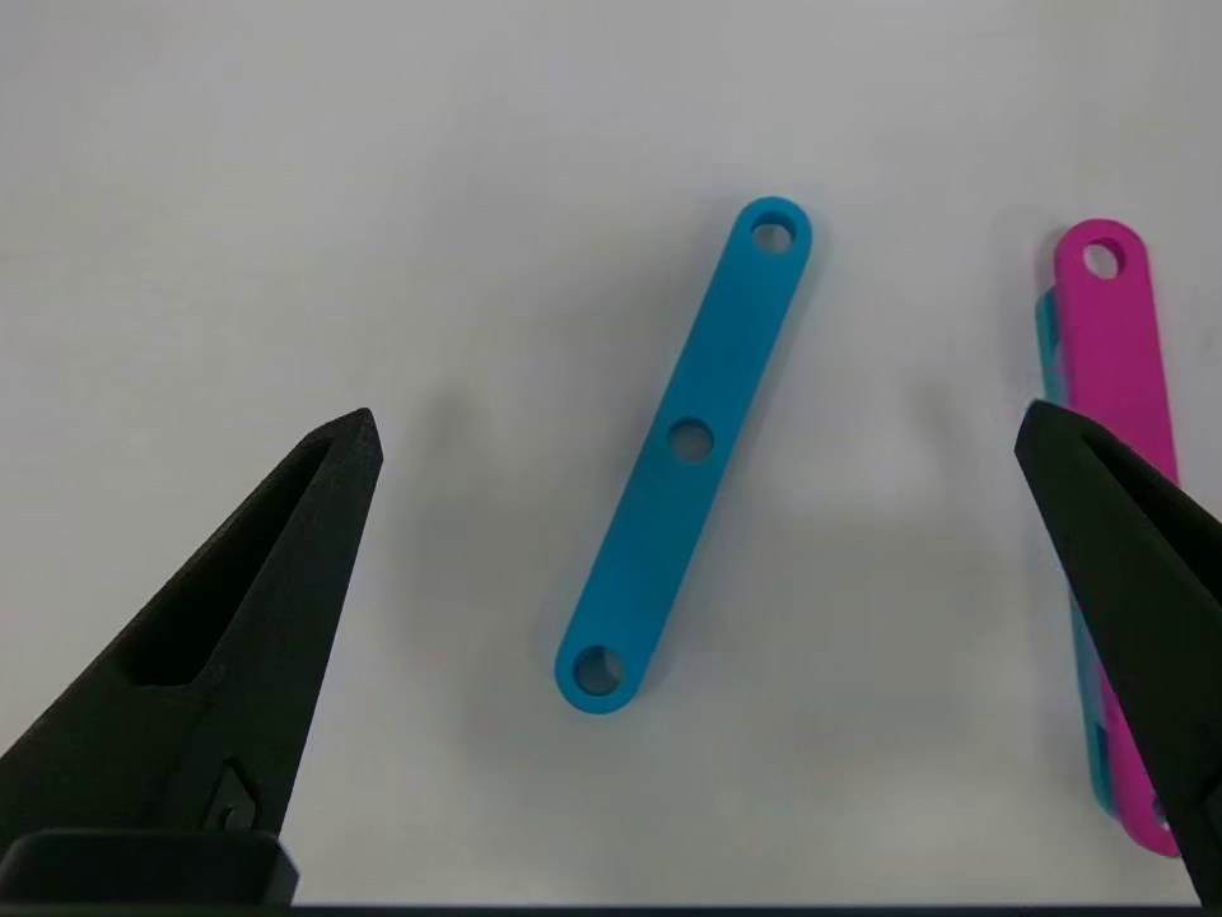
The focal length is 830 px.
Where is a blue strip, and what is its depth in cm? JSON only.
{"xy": [610, 641], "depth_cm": 16.6}
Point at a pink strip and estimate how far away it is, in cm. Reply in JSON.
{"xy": [1102, 307], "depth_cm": 17.8}
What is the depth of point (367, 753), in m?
0.17
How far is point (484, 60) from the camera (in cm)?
20.0
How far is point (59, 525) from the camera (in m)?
0.17
